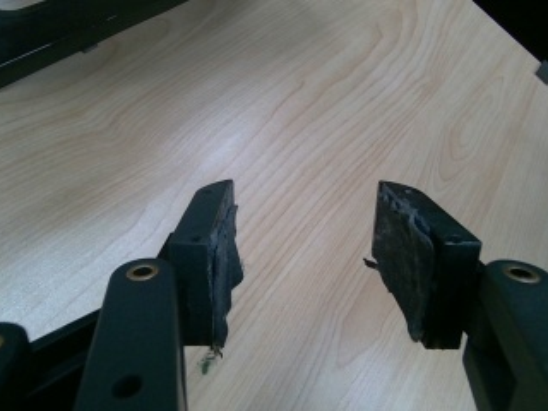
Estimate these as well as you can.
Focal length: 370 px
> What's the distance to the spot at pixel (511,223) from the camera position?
roughly 30.4 cm
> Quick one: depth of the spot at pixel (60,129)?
roughly 19.1 cm
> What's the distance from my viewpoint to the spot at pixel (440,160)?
roughly 30.3 cm
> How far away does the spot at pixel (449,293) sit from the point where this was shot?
roughly 7.7 cm
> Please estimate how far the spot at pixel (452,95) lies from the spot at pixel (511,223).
roughly 13.1 cm
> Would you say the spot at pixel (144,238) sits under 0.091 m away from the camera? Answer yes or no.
no
